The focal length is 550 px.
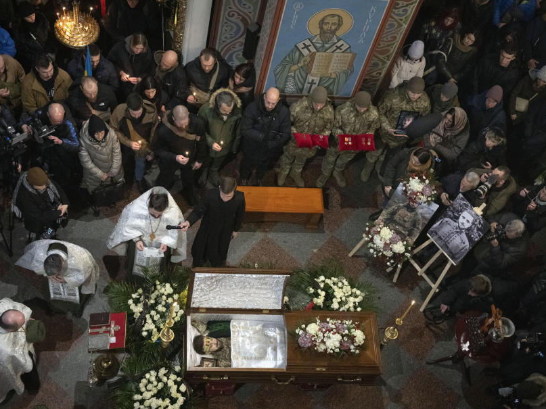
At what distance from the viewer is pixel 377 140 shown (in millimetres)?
9232

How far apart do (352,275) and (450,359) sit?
70.8 inches

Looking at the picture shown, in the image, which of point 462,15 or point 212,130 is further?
point 462,15

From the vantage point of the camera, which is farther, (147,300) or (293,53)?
(293,53)

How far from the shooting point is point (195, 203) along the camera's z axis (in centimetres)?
864

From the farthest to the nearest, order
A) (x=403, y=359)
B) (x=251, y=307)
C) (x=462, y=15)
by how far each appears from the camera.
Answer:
(x=462, y=15), (x=403, y=359), (x=251, y=307)

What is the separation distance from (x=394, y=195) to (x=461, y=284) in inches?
60.3

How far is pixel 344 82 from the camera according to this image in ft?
29.7

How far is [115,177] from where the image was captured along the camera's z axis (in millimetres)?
7880

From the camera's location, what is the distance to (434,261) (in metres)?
8.64

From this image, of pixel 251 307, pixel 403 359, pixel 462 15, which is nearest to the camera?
pixel 251 307

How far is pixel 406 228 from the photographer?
25.4 feet

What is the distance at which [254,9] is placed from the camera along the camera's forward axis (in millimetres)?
8631

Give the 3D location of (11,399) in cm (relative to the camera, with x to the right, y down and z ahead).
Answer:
(-314, 235, 655)

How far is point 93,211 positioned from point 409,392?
5211 millimetres

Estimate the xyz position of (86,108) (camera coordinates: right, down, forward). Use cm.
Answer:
(-258, -133, 757)

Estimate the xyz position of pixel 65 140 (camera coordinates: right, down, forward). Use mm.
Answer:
(-2748, -841, 7232)

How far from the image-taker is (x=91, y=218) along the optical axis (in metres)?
8.19

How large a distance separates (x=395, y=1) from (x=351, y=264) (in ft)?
13.0

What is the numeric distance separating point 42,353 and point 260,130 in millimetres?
4230

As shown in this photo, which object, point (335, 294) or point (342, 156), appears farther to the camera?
point (342, 156)

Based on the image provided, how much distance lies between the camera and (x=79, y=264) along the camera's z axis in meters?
6.42

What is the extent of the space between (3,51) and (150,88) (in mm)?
2227
